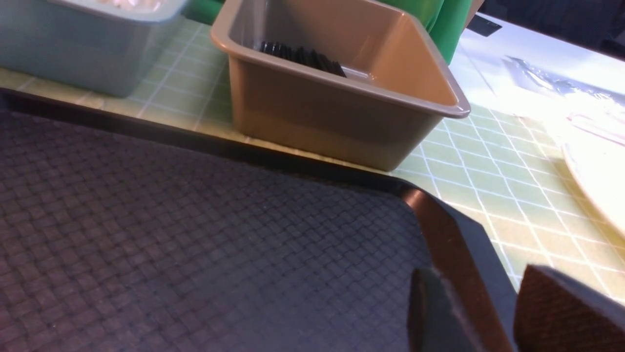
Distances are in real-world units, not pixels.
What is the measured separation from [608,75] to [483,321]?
95.6 centimetres

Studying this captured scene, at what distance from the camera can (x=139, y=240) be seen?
259 millimetres

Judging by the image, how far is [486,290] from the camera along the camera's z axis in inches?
11.10

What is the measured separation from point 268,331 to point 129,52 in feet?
0.792

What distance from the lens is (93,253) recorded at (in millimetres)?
242

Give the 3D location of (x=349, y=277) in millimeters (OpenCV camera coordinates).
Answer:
(19, 61, 287)

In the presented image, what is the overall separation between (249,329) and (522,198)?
34.0cm

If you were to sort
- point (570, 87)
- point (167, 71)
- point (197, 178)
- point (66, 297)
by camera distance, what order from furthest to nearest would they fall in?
point (570, 87) → point (167, 71) → point (197, 178) → point (66, 297)

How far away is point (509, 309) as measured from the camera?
0.273 m

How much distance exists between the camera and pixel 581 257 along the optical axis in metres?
0.396

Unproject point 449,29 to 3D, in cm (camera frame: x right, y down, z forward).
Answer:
(18.3, -22.1, 63.2)

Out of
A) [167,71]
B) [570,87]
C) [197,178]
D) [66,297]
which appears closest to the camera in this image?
[66,297]

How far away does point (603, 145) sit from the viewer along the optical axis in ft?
2.064

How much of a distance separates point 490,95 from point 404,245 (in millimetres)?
478

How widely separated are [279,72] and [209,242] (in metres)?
0.127

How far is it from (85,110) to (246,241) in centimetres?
15.6

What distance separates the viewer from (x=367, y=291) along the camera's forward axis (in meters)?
0.281

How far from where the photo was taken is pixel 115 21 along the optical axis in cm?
30.4

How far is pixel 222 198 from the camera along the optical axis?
1.019 feet

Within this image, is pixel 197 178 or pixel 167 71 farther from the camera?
pixel 167 71

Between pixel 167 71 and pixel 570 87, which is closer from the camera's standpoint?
pixel 167 71

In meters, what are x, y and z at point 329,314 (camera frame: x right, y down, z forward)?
(0.005, 0.076, 0.258)

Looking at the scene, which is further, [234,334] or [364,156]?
[364,156]
